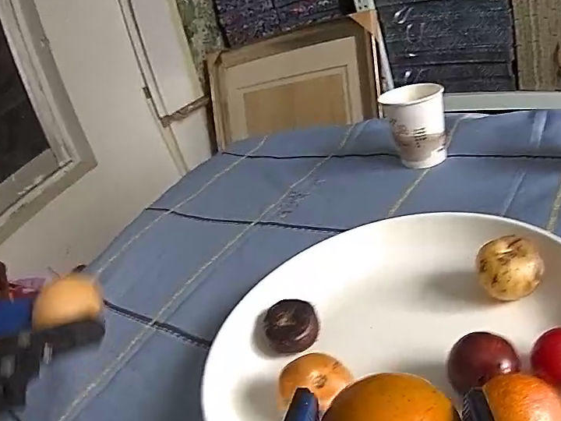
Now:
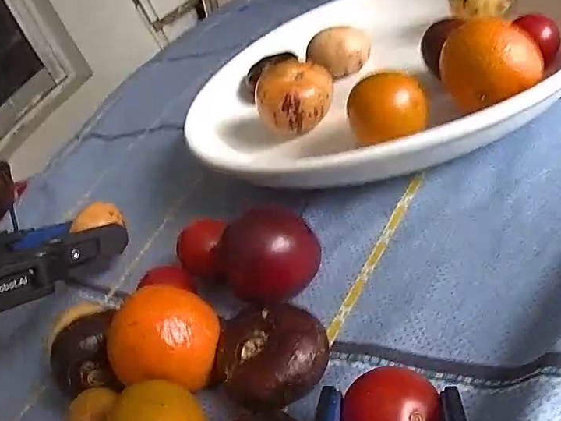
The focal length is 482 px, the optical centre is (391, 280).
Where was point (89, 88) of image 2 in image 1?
[91, 179]
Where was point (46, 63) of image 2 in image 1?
[52, 144]
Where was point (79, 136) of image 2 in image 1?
hidden
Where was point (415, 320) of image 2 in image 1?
out of view
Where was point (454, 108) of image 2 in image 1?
out of view
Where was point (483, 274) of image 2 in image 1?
out of view
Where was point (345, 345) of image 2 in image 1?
out of view
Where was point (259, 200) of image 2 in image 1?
out of view
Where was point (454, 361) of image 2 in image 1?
out of view
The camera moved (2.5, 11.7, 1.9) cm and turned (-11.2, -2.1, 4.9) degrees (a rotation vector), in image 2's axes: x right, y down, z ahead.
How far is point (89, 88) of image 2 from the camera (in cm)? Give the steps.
In image 1: (91, 179)
Lens distortion: too large to triangulate
Estimated depth ≈ 118.3 cm
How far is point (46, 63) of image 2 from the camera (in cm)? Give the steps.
In image 1: (52, 144)
Lens distortion: too large to triangulate
Estimated depth ≈ 108.9 cm
